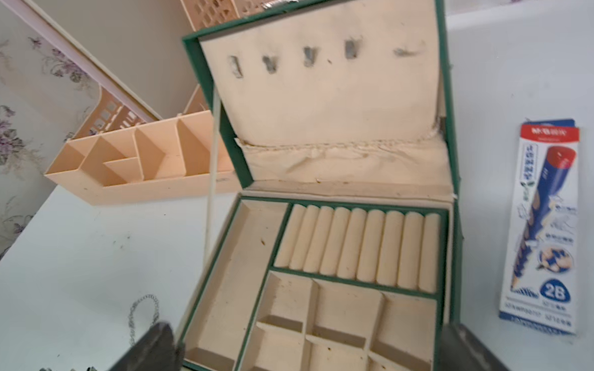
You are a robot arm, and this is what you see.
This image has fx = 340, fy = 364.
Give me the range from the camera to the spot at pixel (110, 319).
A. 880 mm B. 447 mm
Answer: B
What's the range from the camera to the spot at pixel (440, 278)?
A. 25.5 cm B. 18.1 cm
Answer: A
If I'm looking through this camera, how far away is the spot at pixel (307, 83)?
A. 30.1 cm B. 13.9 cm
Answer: A
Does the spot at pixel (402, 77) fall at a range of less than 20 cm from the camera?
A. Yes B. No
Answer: B
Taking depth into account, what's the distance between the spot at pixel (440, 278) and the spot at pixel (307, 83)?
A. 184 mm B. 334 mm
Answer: A
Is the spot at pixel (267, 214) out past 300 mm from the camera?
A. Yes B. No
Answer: A
